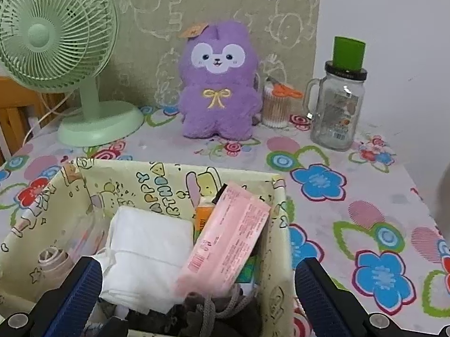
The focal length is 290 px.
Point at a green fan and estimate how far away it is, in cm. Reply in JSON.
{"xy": [52, 24], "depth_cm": 31.6}
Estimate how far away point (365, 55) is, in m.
0.47
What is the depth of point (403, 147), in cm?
56.6
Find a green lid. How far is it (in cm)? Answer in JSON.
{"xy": [347, 50], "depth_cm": 36.3}
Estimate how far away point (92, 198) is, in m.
0.28
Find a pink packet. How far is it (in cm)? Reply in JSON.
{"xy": [232, 230], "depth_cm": 21.1}
